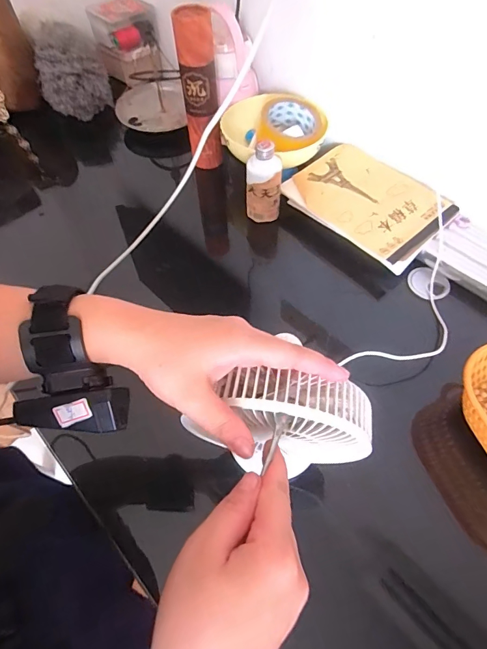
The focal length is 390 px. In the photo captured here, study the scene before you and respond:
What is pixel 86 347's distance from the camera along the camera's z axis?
0.243m

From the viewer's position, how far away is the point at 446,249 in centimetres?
55.9

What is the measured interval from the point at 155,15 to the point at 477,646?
1.145 meters

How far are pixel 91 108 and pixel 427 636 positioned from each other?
3.339ft

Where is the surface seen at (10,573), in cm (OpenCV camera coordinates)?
(-18.1, 19.3, 30.3)

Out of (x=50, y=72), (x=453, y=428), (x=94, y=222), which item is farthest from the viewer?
(x=94, y=222)

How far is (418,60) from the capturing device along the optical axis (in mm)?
692

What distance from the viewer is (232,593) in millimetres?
179

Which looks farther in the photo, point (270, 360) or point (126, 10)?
point (126, 10)

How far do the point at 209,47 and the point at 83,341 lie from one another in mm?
532

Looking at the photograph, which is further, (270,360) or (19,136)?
(19,136)

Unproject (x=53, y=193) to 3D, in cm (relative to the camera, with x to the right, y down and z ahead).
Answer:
(-49.0, -33.8, 101.0)

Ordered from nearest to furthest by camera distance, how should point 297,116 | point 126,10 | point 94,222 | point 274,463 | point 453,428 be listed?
point 274,463
point 453,428
point 297,116
point 126,10
point 94,222

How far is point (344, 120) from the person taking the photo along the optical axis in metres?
0.814

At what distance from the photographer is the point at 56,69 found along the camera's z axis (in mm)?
751

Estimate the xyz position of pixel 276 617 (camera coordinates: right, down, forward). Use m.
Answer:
(0.015, 0.137, 0.183)

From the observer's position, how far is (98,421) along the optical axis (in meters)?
0.261

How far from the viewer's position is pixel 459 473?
1.478 ft

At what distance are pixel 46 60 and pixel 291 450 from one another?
85.1 centimetres

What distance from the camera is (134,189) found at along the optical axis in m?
1.021

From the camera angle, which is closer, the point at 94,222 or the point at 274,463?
the point at 274,463

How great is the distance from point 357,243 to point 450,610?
1.454ft

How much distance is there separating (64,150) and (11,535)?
858mm
